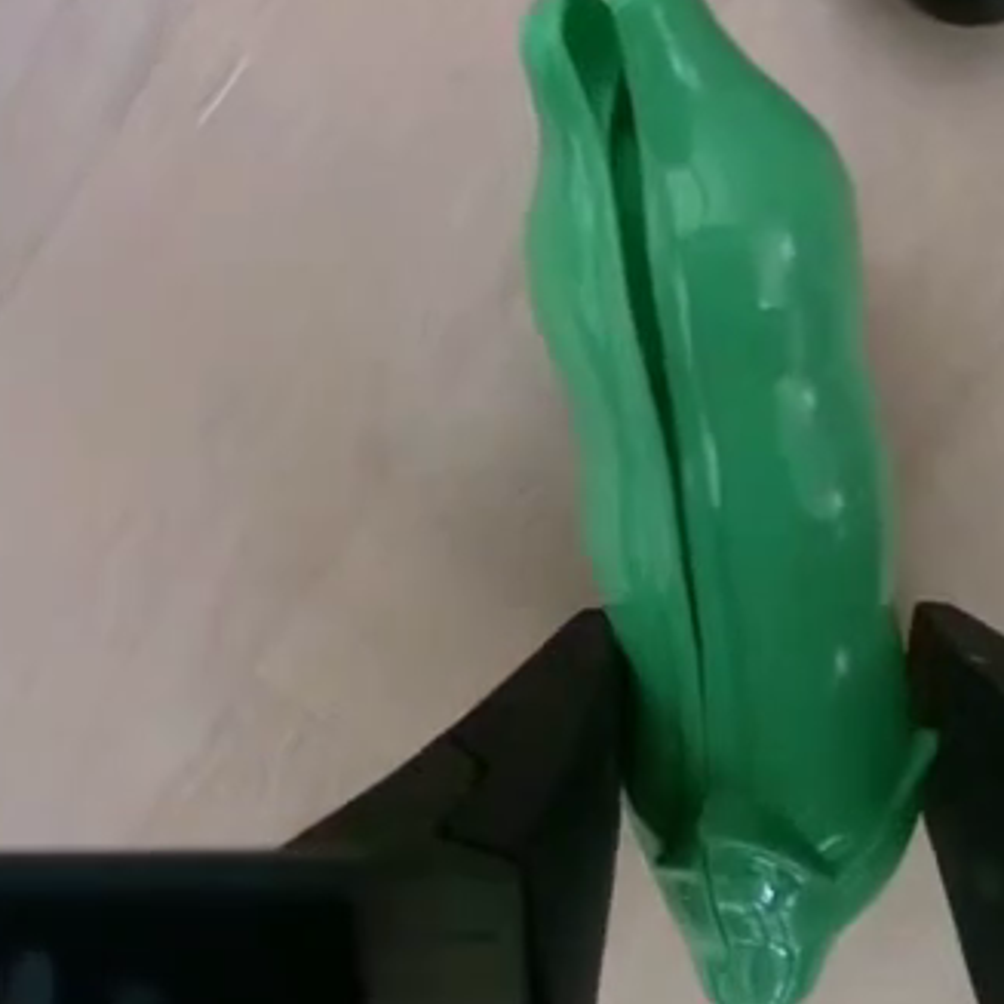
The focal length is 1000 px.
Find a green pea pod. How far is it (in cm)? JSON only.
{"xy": [719, 379], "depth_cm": 7.7}
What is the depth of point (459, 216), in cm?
10.4
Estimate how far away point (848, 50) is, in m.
0.103
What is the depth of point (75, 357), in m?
0.105
